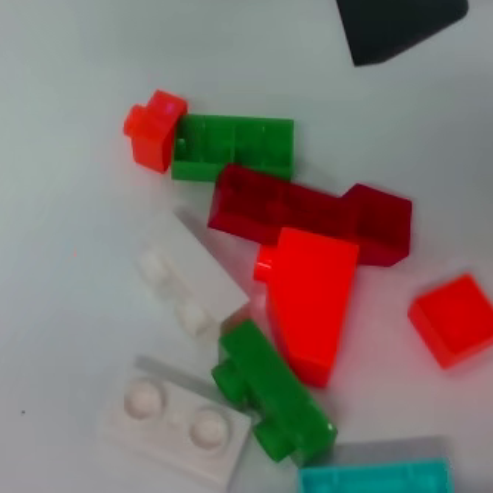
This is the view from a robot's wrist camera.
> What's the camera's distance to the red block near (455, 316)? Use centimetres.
20.6 cm
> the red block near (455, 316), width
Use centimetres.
1.7 cm
